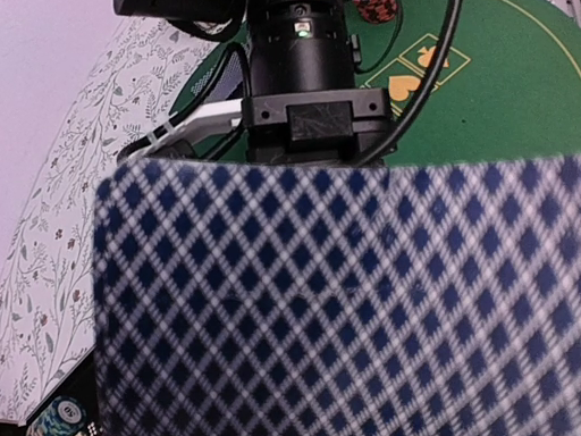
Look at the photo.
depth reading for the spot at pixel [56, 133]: 563 mm.
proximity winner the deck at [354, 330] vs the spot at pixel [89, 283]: The deck at [354, 330].
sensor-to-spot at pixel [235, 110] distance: 179 mm.
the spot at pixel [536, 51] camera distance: 282 mm.
